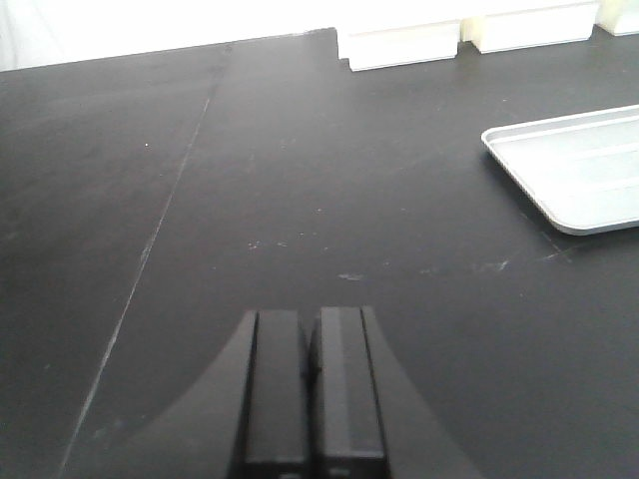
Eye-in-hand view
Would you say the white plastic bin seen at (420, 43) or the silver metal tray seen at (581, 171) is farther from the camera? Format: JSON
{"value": "white plastic bin"}
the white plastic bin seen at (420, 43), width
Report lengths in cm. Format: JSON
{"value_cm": 4}
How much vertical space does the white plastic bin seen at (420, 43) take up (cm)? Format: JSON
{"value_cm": 4}
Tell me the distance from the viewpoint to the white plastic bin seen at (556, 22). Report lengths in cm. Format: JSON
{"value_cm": 57}
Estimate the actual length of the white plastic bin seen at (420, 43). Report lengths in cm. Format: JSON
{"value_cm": 15}
